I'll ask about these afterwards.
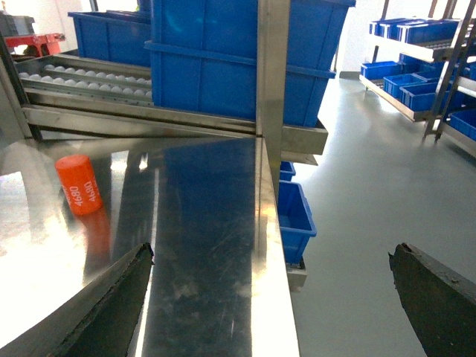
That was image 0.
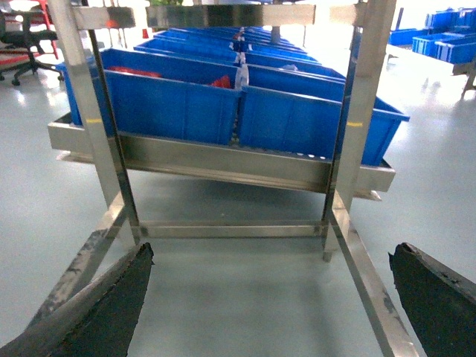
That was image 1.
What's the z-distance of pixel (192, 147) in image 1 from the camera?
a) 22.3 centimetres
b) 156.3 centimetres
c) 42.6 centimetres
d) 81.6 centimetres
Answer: d) 81.6 centimetres
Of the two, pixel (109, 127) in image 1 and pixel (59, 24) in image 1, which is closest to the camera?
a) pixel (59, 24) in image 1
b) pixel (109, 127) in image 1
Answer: a) pixel (59, 24) in image 1
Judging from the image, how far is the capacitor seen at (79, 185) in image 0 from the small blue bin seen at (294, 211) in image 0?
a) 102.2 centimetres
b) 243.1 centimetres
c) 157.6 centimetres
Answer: a) 102.2 centimetres
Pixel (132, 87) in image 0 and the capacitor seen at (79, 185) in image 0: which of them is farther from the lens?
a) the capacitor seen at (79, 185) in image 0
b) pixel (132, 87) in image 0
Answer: b) pixel (132, 87) in image 0
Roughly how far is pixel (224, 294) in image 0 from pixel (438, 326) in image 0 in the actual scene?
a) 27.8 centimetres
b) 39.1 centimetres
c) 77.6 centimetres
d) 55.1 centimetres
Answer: a) 27.8 centimetres
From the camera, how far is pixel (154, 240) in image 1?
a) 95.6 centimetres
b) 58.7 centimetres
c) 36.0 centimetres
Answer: a) 95.6 centimetres
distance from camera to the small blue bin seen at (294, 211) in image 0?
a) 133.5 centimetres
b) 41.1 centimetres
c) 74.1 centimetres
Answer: a) 133.5 centimetres
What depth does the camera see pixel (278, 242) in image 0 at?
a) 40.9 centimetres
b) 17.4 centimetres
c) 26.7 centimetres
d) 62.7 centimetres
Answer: a) 40.9 centimetres
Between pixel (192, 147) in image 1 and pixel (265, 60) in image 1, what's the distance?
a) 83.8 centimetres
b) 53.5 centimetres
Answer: a) 83.8 centimetres
